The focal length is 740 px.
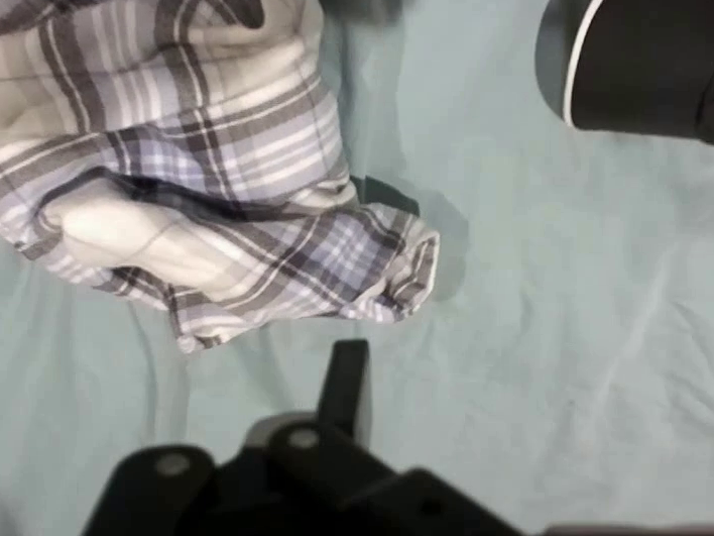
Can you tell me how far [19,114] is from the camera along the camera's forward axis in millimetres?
354

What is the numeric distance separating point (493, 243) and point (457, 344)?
8.7cm

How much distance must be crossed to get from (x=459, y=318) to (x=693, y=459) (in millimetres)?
273

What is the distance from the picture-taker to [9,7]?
36.9 cm

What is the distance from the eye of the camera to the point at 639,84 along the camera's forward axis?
391mm

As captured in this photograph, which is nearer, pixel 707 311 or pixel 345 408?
pixel 345 408

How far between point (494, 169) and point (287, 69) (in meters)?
0.185

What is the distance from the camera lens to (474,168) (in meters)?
0.464

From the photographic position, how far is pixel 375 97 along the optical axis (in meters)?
0.436

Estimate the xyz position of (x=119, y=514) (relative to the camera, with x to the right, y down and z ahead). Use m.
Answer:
(-0.031, 0.032, 0.099)

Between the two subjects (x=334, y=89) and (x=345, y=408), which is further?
(x=334, y=89)

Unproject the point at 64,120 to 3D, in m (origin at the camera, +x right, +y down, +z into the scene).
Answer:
(-0.131, -0.066, 0.354)

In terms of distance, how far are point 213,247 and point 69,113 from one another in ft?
0.335

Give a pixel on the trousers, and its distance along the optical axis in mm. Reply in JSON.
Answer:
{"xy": [169, 122], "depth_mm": 338}

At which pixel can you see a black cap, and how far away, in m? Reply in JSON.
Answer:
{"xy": [653, 63], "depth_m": 0.378}

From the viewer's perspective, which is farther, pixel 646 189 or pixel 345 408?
pixel 646 189

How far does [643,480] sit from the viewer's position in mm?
629

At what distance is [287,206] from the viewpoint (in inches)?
16.45

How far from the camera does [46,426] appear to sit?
547mm
